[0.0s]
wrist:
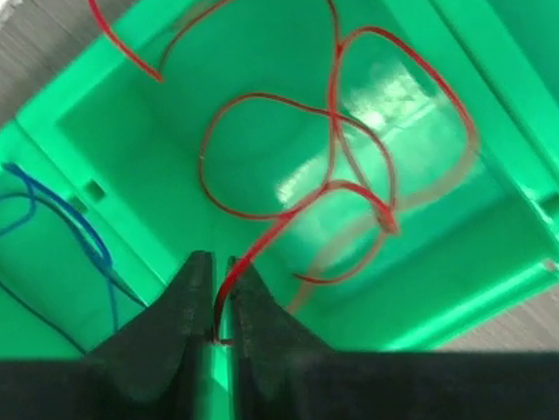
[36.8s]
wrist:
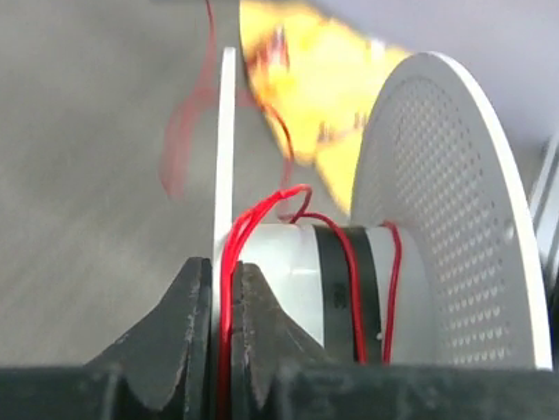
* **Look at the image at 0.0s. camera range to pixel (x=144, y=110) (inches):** 10
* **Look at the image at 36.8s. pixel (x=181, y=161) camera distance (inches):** 24
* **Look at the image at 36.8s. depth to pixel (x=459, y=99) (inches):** 6
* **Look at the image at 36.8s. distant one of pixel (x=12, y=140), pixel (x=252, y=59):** pixel (x=252, y=59)
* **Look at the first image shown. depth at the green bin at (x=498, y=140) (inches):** 7
